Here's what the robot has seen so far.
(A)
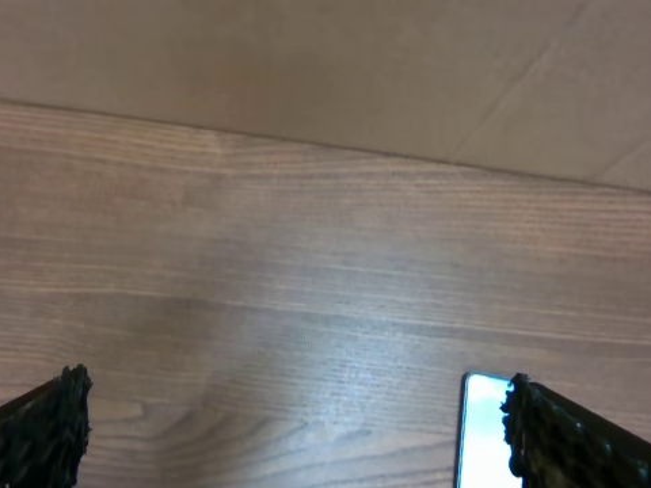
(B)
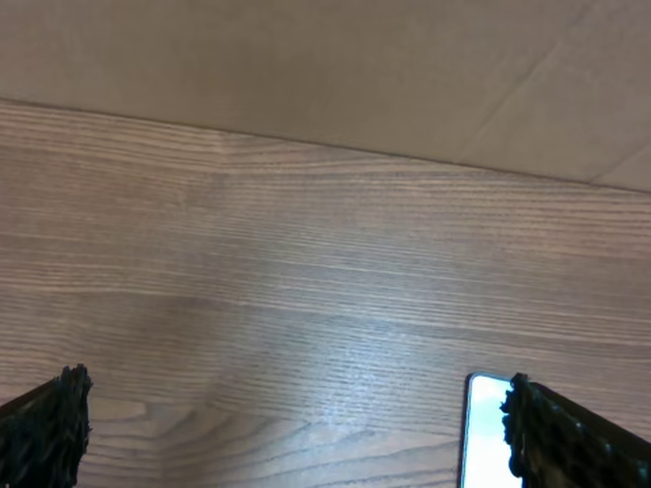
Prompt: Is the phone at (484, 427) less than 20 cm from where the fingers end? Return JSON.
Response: {"estimate": false}

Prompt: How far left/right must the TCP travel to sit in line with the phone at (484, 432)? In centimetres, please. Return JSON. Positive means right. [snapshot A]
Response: {"right_cm": 15.2}

